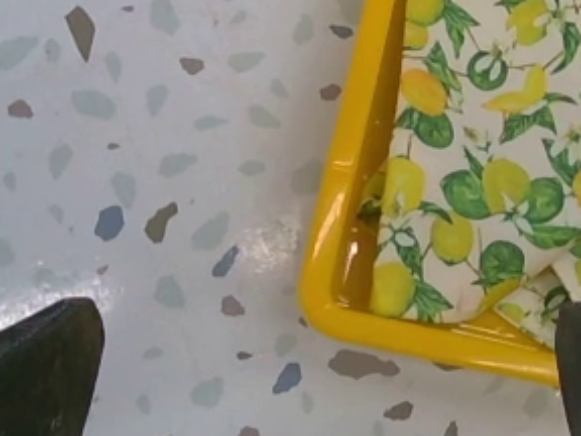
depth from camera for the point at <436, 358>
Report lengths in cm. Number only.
29.6
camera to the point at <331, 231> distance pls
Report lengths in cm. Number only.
29.8
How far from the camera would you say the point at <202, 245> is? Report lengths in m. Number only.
0.357
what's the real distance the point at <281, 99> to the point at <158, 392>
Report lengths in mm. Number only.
142
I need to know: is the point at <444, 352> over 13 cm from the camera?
Yep
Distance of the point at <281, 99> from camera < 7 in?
Nope
